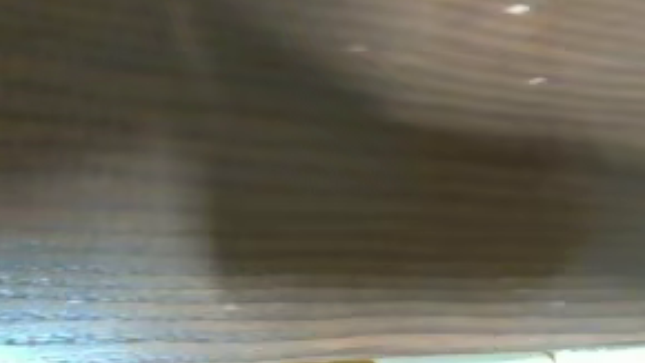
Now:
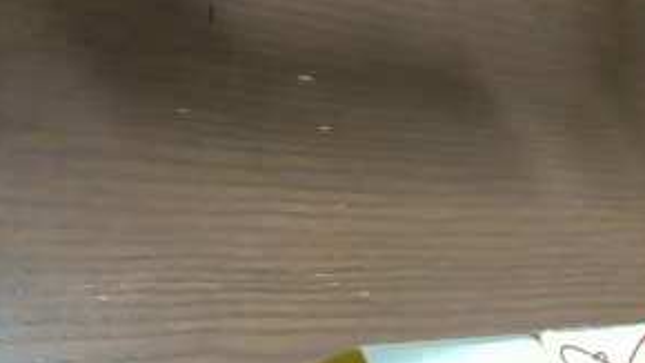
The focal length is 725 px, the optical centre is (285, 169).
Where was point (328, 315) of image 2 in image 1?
[510, 330]
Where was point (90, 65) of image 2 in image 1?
out of view
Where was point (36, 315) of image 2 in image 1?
[143, 330]
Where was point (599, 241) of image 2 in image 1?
out of view
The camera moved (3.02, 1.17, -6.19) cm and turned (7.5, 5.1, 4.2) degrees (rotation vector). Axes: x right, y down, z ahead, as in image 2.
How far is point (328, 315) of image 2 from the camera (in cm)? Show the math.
Match in image 1: (510, 330)
Lens distortion: small
Without the rotation = (510, 330) rotated by (-7.5, -5.1, -4.2) degrees = (463, 413)
Disparity in x = 463 - 328 = 135 px
Pixels from centre = 463 - 285 = 178 px
Depth = (focal length * move right - pixels from centre * move ahead) / disparity = (725 * 3.02 - 178 * (-6.19)) / 135 = (2189.5 - (-1101.82)) / 135 = 3291.32 / 135 = 24.4 cm
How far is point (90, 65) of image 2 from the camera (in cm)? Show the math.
Match in image 1: out of view, so can't triangulate
Depth: about 20.0 cm
